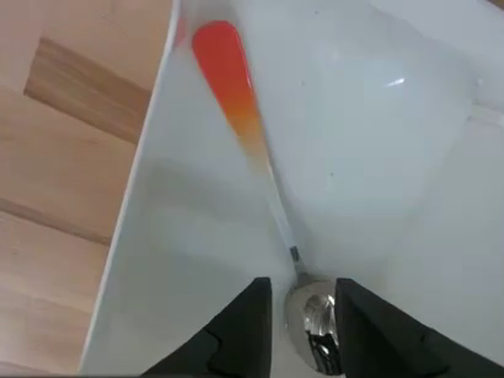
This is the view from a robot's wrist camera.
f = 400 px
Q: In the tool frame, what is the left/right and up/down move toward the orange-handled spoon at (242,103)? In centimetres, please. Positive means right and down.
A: -2.1, -4.7
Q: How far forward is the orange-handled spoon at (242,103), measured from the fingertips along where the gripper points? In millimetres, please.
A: 65
